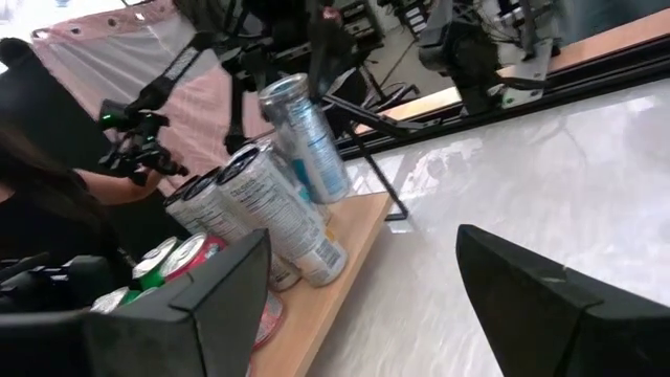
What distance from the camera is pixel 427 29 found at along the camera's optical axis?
0.485 meters

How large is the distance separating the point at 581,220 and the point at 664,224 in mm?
55

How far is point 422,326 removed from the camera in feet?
1.045

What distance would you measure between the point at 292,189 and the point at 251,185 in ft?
0.141

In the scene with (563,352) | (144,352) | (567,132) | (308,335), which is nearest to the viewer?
(144,352)

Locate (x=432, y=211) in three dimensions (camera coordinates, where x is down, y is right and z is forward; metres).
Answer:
(0.031, 0.129, 0.441)

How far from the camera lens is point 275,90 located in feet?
1.043

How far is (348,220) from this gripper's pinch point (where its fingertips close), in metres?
0.335

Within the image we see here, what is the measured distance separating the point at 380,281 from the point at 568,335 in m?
0.342

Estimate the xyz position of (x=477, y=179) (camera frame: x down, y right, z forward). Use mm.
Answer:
(-10, 186, 436)

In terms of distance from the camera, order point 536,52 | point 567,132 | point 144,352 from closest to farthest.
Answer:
point 144,352, point 567,132, point 536,52

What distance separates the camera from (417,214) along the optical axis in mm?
454

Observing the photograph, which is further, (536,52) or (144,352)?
(536,52)

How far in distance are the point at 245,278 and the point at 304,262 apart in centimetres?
27.8

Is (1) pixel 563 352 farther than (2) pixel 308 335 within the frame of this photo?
No

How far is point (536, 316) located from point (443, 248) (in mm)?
318

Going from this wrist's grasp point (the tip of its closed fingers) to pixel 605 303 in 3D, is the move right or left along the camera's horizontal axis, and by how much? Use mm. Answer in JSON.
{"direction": "right", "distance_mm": 41}

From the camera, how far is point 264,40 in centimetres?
37.0

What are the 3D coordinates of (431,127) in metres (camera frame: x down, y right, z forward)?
(-0.104, 0.168, 0.582)

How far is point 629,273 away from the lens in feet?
0.822

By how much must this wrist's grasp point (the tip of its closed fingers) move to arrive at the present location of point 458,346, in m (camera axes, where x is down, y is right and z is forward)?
(0.115, 0.094, 0.175)

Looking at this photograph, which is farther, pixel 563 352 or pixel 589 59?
pixel 589 59

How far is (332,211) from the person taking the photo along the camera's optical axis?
19.12 inches

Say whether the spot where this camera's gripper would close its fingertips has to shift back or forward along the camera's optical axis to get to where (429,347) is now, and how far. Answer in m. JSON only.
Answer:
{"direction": "forward", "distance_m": 0.189}

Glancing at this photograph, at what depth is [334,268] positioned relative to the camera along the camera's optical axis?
1.188 feet

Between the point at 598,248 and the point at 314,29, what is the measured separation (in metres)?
0.320

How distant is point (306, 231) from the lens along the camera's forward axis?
0.340m
